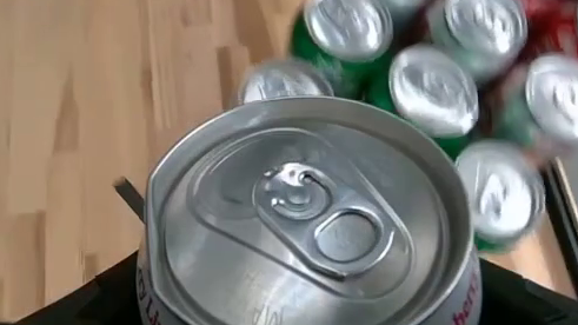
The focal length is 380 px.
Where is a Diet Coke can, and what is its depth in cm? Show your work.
Pixel: (310, 280)
Opposite edges: (144, 244), (472, 244)
Size in pixels = 472 − 144 = 328 px
True size ≈ 5.7 cm
Depth = focal length × true size / size in pixels = 380 × 5.7 / 328 = 6.6 cm
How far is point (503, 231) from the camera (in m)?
0.203
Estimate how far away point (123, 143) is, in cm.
47.8
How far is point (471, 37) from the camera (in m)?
0.234
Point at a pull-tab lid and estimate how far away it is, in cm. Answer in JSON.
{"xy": [565, 93], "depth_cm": 22.6}
